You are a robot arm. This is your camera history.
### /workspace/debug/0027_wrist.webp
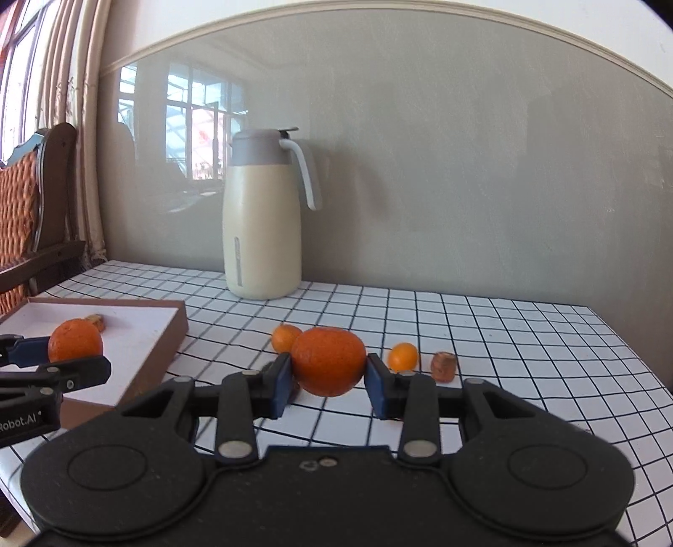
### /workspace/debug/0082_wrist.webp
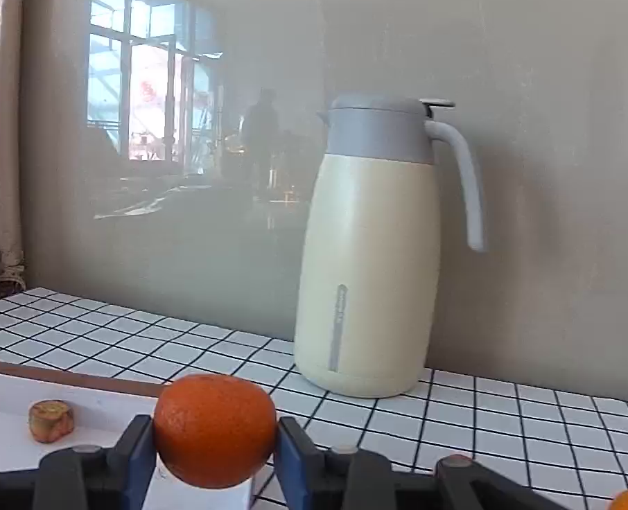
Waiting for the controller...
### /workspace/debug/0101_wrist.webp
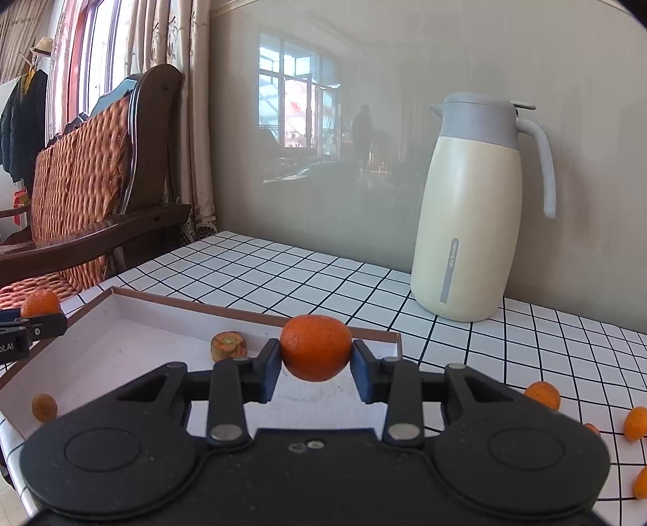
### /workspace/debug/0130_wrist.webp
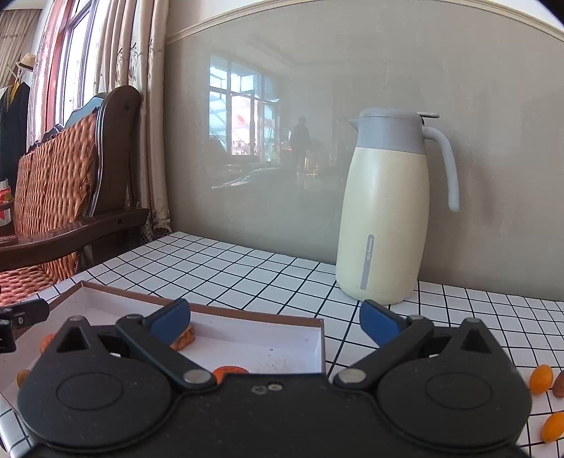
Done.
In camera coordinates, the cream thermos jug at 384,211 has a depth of 12.4 inches.
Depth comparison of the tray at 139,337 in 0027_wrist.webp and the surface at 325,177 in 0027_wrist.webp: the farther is the surface at 325,177 in 0027_wrist.webp.
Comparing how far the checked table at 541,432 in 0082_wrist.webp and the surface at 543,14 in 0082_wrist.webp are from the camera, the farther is the surface at 543,14 in 0082_wrist.webp.
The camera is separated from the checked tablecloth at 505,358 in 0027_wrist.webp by 13.7 inches.
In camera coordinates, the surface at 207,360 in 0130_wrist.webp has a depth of 9.8 inches.
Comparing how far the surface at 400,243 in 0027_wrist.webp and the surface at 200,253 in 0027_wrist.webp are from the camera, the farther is the surface at 200,253 in 0027_wrist.webp.
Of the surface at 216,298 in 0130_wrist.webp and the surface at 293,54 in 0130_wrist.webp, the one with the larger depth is the surface at 293,54 in 0130_wrist.webp.
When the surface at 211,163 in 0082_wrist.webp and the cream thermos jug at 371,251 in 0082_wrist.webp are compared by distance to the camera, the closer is the cream thermos jug at 371,251 in 0082_wrist.webp.
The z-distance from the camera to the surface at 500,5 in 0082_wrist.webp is 19.7 inches.
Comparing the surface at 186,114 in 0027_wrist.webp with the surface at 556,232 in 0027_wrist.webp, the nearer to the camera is the surface at 556,232 in 0027_wrist.webp.
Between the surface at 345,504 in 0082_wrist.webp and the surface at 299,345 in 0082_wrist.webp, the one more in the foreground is the surface at 345,504 in 0082_wrist.webp.
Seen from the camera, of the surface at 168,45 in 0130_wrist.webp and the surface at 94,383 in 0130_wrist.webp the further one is the surface at 168,45 in 0130_wrist.webp.
